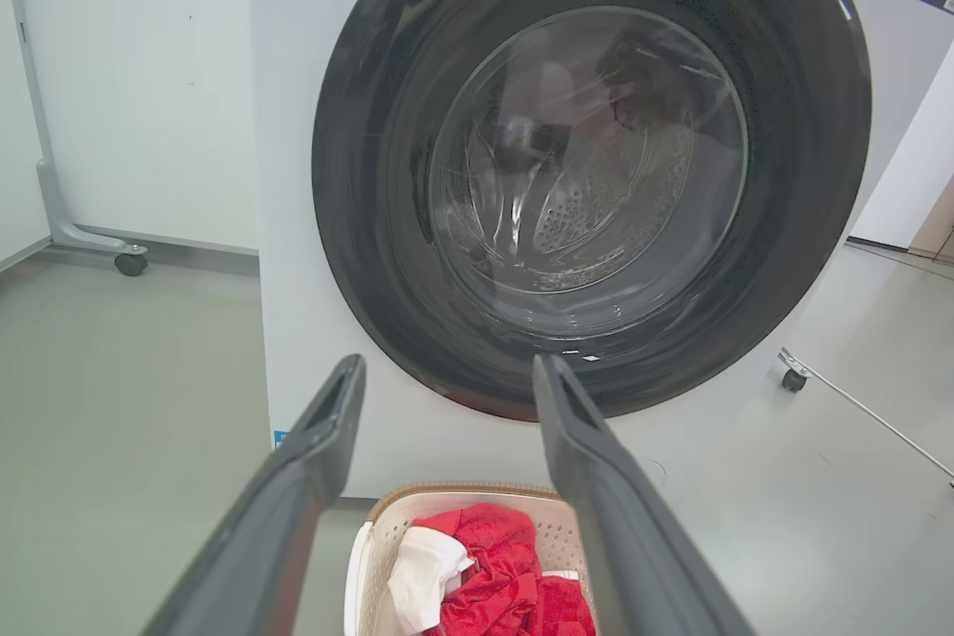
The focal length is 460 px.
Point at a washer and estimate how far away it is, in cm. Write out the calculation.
Location: (559, 170)
Edge pixels: (262, 248), (835, 248)
Size in pixels = 835 - 262 = 573 px
Physical size ≈ 57.6 cm
Distance from the camera = focal length × physical size / size in pixels = 460 × 57.6 / 573 = 46.2 cm
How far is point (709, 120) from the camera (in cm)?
41.2
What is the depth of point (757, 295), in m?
0.48
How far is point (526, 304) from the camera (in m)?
0.51
